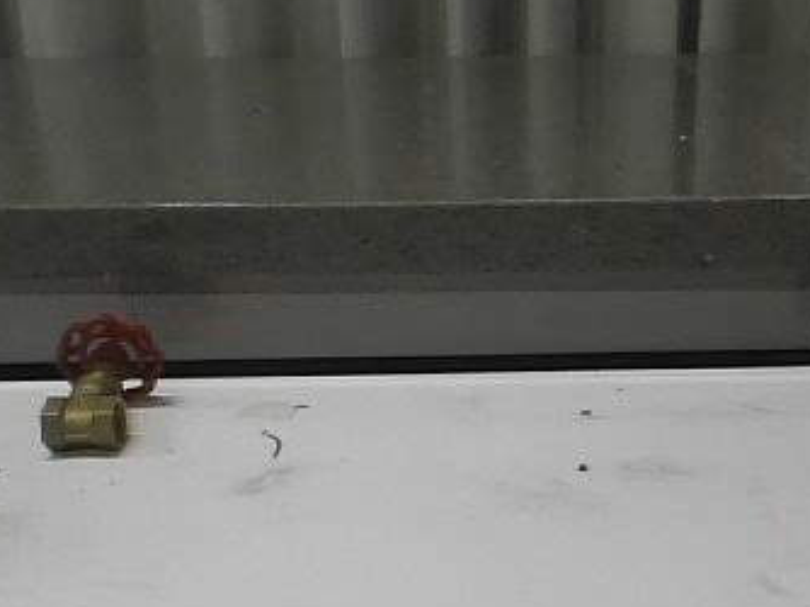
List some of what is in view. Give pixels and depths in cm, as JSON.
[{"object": "brass valve red handle", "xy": [103, 353], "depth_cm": 60.0}]
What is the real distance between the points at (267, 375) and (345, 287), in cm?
6.5
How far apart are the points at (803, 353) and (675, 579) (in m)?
0.253
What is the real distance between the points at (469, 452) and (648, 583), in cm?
14.4
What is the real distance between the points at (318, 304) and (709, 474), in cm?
24.5
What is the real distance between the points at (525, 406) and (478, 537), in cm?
14.2
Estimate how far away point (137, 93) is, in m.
1.264
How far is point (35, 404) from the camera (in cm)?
63.3
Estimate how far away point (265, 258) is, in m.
0.625
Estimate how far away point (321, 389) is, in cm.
63.9
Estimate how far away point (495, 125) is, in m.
1.318
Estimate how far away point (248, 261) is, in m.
0.626
